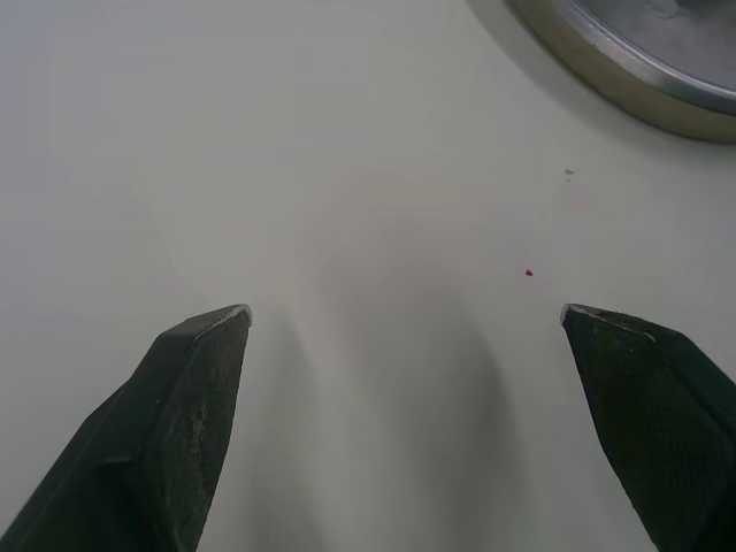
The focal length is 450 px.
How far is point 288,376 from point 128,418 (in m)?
0.074

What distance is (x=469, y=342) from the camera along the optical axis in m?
0.134

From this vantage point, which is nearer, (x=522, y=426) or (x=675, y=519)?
(x=675, y=519)

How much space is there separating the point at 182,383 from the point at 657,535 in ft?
0.246

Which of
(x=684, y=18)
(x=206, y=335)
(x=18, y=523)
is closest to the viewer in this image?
(x=18, y=523)

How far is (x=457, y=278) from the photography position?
14.1 centimetres

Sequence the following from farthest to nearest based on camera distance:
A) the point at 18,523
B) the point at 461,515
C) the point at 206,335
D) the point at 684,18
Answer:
1. the point at 684,18
2. the point at 461,515
3. the point at 206,335
4. the point at 18,523

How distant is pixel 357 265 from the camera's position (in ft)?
0.470

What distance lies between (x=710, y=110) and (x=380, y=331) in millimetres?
133

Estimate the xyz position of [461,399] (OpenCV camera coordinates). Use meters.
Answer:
(0.026, 0.035, 0.128)

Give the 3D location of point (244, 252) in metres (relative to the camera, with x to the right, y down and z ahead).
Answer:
(-0.041, -0.008, 0.145)

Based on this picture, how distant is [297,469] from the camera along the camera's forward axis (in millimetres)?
121

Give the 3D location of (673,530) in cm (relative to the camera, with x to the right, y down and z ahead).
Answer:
(4.4, 3.7, 6.6)

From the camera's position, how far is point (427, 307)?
13.8 cm

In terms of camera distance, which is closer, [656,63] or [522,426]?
[522,426]

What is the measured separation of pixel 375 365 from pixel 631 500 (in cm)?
7.2

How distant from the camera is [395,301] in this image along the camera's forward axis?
13.9cm

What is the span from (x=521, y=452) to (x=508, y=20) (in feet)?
0.548

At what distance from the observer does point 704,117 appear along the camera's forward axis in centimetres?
15.4

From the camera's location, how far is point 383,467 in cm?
12.2

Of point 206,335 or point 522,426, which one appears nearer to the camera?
point 206,335

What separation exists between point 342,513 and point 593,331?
0.256ft

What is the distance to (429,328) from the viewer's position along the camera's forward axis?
0.446ft
